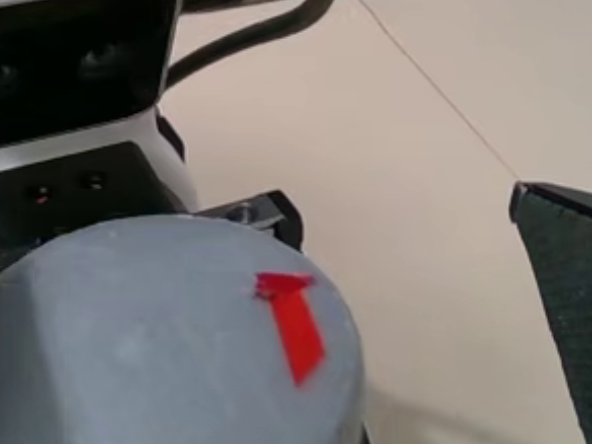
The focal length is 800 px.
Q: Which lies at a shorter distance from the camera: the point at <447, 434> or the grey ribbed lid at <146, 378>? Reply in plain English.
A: The grey ribbed lid at <146, 378>, by the look of it.
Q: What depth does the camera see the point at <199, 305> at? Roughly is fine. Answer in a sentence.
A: It's roughly 9cm from the lens.
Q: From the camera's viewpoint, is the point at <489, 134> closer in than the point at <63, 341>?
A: Nope
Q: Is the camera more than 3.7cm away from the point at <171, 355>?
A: Yep
